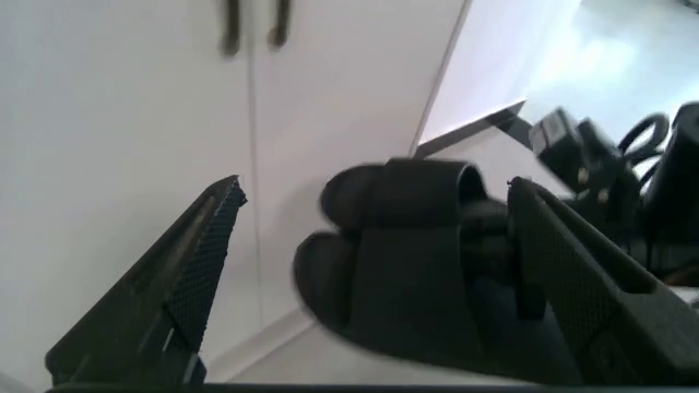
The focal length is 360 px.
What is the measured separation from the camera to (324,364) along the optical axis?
711 mm

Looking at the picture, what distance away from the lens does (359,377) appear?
2.352ft

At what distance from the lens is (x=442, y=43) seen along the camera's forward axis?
44.4 cm

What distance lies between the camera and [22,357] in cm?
28.6
